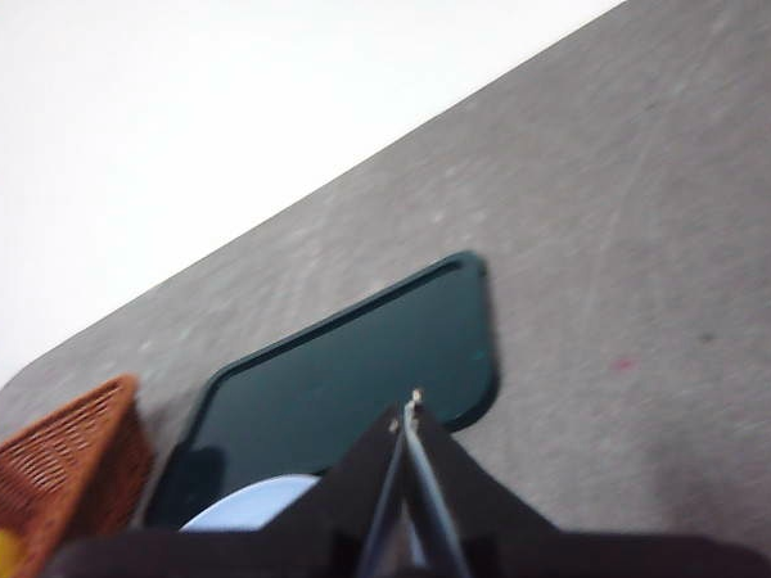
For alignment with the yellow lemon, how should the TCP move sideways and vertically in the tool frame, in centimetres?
27.6 left; 22.3 down

